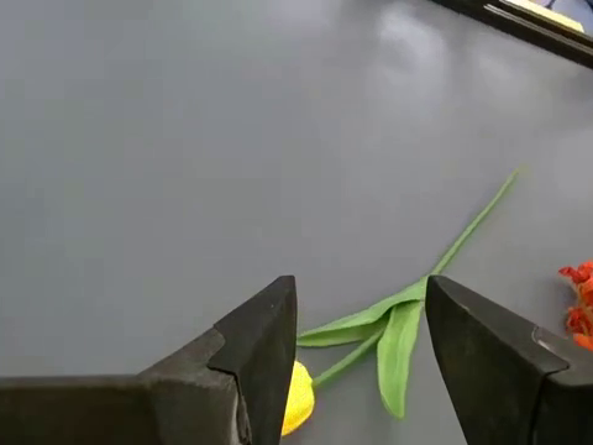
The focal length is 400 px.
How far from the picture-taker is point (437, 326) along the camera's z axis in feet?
0.309

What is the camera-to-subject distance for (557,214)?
13.29 inches

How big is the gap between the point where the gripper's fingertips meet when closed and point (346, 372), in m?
0.123

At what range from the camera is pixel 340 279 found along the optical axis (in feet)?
0.823

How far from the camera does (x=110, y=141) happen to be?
0.279 metres

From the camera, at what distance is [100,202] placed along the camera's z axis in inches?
9.80

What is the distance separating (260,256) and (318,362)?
0.239ft

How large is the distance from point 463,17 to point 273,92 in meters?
0.380

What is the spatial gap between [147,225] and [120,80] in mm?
140

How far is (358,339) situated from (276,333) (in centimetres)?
15.2

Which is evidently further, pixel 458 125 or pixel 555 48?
pixel 555 48

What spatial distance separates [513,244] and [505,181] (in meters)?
0.073

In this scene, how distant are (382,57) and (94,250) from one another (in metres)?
0.350

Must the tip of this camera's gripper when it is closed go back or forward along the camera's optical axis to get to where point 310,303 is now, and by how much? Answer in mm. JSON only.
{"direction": "forward", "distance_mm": 129}

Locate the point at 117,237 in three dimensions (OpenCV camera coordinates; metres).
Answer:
(-0.102, 0.009, 0.237)

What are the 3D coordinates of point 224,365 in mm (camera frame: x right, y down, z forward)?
(-11, 22, 62)

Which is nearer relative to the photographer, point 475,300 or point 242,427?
point 242,427

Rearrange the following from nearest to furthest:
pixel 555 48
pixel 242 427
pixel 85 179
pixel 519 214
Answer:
pixel 242 427
pixel 85 179
pixel 519 214
pixel 555 48

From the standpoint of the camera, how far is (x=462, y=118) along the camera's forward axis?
15.57 inches

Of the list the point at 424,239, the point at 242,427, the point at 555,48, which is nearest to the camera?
the point at 242,427

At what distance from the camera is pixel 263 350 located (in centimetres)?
7.2

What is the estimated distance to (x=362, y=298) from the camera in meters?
0.246

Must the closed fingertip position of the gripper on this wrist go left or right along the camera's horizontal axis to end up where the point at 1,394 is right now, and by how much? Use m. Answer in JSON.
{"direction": "left", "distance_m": 0.044}

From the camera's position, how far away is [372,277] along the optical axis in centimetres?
25.7

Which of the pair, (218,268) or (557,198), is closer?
(218,268)

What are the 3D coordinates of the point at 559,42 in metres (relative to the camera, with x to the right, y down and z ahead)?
(0.384, -0.263, 0.555)

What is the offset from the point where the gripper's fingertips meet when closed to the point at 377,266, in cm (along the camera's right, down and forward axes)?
(3.6, 0.9, 15.5)
